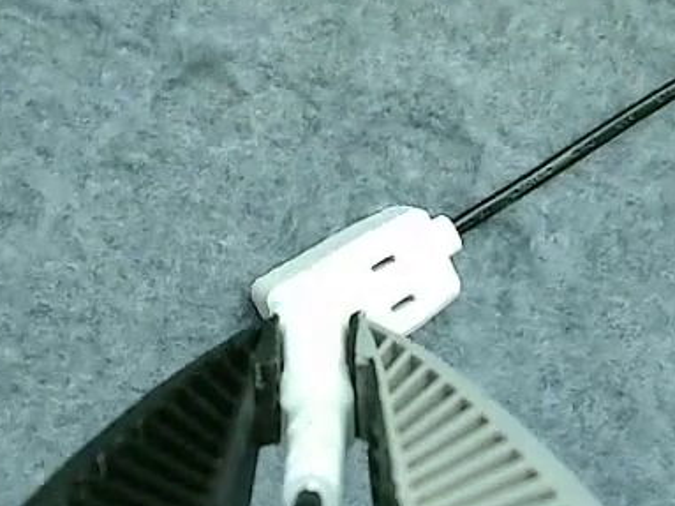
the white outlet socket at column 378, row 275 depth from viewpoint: 203 mm
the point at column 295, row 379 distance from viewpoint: 129 mm
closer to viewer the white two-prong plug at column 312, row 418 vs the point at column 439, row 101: the white two-prong plug at column 312, row 418
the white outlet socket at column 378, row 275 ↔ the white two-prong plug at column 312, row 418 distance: 83 mm
